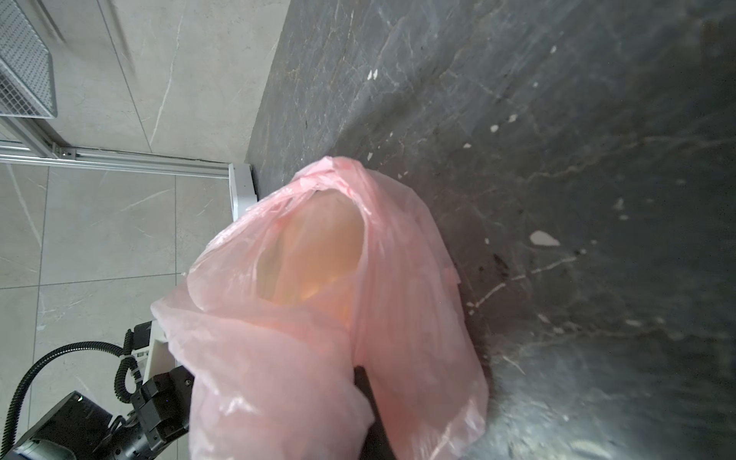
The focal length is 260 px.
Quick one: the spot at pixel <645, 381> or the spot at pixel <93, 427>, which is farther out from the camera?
spot at pixel <93, 427>
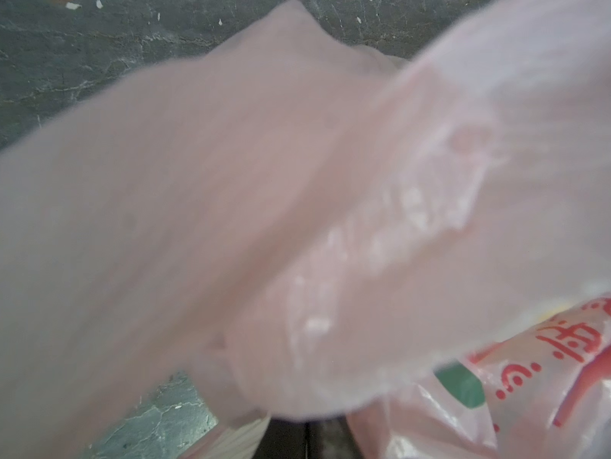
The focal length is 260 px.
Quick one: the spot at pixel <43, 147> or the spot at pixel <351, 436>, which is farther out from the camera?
spot at pixel <43, 147>
